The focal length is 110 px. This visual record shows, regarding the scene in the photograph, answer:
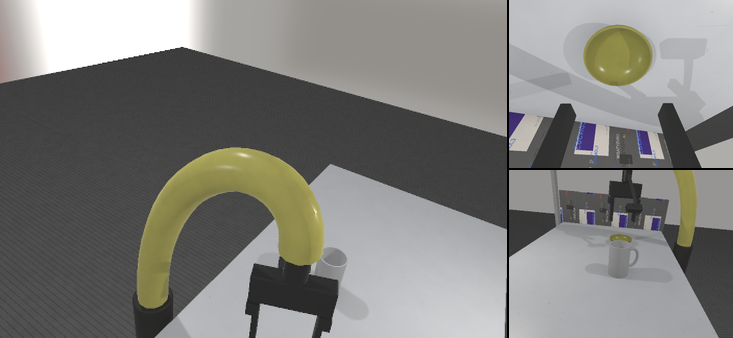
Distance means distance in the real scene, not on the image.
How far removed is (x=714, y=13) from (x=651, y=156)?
16.57 inches

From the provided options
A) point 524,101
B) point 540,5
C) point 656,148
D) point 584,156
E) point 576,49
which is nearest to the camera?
point 540,5

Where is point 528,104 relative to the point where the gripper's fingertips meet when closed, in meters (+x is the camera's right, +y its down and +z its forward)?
(-0.239, 0.024, 0.161)

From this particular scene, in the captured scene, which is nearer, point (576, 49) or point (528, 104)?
point (576, 49)

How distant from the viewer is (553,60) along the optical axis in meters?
0.204

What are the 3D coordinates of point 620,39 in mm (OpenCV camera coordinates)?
(0, -72, 179)

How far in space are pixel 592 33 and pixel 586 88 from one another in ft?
0.422

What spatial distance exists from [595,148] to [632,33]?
33.2 centimetres

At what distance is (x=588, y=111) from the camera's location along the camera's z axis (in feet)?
1.074

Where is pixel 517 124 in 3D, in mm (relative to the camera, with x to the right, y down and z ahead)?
(-281, 110, 299)

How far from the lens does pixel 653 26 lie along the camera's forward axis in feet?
0.562

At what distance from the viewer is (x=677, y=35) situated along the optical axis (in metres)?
0.182

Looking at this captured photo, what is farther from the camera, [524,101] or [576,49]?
[524,101]

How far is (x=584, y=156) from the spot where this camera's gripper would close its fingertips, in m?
0.269

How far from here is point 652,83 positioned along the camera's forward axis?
258mm

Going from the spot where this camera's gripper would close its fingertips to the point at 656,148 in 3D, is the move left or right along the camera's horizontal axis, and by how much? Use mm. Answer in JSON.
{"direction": "right", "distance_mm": 136}

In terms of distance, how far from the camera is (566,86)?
0.252m

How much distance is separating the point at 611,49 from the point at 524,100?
0.865ft

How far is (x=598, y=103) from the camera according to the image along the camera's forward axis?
303mm

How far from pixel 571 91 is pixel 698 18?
282 millimetres

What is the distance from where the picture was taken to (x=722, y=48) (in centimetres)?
20.3

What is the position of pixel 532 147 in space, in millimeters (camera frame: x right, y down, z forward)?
(-224, 161, 279)

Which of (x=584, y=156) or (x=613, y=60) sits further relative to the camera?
(x=584, y=156)

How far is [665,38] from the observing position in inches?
7.30

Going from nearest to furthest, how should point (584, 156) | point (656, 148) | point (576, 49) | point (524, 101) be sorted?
point (576, 49) → point (524, 101) → point (584, 156) → point (656, 148)

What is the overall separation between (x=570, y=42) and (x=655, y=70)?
0.168 meters

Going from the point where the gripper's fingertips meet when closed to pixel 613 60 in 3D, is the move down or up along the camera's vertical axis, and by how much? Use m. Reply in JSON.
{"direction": "up", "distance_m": 0.072}
